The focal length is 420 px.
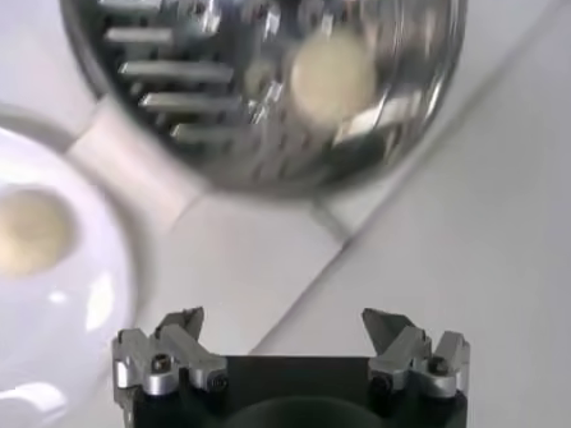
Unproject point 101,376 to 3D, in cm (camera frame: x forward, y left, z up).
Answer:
(44.2, 20.0, -17.6)

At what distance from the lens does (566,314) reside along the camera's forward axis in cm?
64.0

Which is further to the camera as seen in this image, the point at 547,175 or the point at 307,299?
the point at 547,175

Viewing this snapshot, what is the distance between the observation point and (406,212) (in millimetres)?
546

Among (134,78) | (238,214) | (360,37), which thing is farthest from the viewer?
(238,214)

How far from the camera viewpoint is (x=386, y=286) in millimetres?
541

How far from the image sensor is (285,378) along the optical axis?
0.493 feet

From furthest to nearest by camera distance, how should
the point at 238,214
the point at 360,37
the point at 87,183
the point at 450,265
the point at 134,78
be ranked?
1. the point at 450,265
2. the point at 238,214
3. the point at 87,183
4. the point at 360,37
5. the point at 134,78

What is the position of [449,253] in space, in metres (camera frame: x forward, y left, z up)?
(0.568, -0.217, -0.053)

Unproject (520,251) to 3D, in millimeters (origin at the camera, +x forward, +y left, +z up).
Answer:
(605, -332, -52)

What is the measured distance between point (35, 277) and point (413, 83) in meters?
0.401

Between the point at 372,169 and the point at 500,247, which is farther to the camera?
the point at 500,247

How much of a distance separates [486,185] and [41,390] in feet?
1.950

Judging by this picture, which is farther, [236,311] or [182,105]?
[236,311]

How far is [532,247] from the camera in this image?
0.611 meters

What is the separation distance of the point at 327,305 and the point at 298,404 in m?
0.404

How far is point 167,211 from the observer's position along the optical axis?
46.4cm

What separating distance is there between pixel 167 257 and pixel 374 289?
261 mm

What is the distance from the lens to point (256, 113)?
13.69 inches

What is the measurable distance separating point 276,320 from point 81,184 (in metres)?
0.285

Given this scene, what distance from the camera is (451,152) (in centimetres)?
57.4

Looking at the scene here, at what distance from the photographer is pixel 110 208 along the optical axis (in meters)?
0.434

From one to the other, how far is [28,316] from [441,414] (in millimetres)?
419
